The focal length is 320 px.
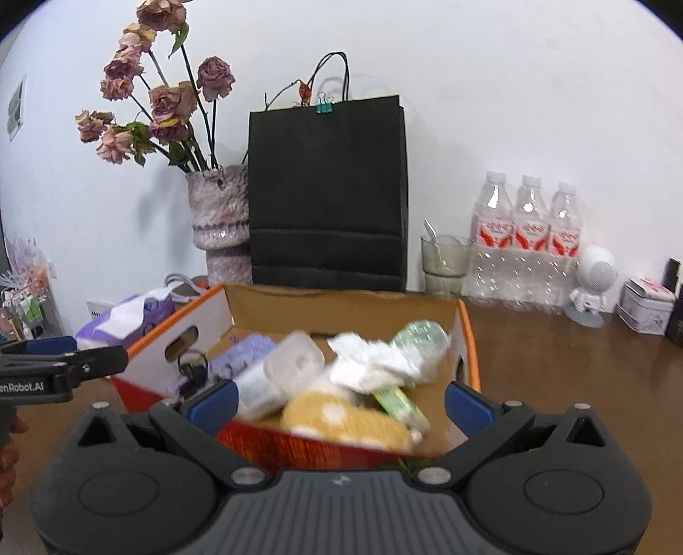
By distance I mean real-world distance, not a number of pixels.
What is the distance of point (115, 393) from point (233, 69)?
2.065 feet

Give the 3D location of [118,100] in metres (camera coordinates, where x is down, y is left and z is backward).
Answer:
(-0.603, 0.652, -0.597)

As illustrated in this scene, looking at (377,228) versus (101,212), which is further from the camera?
(101,212)

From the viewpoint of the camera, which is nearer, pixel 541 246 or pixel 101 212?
pixel 541 246

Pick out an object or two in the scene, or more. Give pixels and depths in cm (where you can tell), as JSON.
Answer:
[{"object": "green packet", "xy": [421, 334], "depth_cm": 33.0}, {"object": "glass", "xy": [444, 265]}, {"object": "box", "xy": [341, 306], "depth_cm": 40.6}, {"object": "tin", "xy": [645, 304]}]

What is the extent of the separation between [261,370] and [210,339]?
205mm

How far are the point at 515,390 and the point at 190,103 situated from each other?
1.964 ft

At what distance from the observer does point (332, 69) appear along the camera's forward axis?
45.1cm

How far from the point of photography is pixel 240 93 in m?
0.513

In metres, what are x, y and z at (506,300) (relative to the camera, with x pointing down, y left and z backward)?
(-0.014, -0.288, -0.507)

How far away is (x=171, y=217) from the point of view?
70.3 centimetres

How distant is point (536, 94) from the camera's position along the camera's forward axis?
14.33 inches

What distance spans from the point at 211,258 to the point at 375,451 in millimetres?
509

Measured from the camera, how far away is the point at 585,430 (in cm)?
6.7

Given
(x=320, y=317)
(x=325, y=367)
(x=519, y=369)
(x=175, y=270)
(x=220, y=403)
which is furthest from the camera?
(x=175, y=270)

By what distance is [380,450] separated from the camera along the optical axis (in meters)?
0.180

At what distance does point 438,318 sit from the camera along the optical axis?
1.241ft

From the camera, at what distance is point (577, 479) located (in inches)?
1.74
